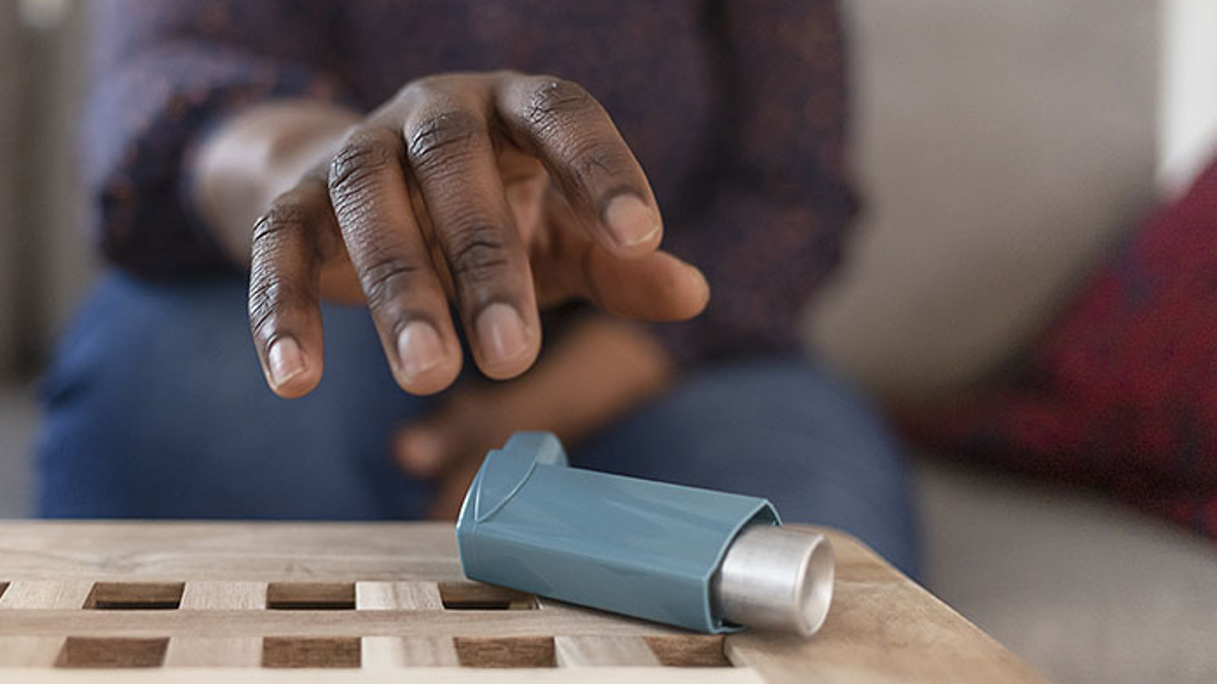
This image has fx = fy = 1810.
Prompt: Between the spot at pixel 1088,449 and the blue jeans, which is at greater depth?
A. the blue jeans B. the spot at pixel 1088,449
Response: B. the spot at pixel 1088,449

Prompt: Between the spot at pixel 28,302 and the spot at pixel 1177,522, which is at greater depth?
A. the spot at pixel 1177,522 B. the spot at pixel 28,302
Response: B. the spot at pixel 28,302

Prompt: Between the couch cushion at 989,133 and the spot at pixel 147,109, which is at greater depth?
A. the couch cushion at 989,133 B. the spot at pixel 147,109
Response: A. the couch cushion at 989,133

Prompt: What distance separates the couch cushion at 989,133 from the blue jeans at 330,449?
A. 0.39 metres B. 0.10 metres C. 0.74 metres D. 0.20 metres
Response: C. 0.74 metres

